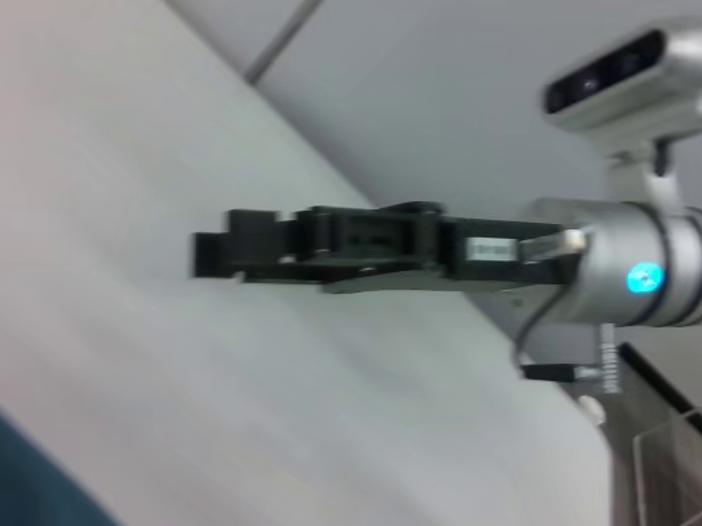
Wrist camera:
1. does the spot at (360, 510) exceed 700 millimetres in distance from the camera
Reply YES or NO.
NO
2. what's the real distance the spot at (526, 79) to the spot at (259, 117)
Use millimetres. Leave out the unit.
184
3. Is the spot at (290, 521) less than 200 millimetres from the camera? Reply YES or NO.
NO
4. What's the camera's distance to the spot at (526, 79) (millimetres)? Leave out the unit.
540
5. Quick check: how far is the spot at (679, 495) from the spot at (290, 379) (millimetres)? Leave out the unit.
1981
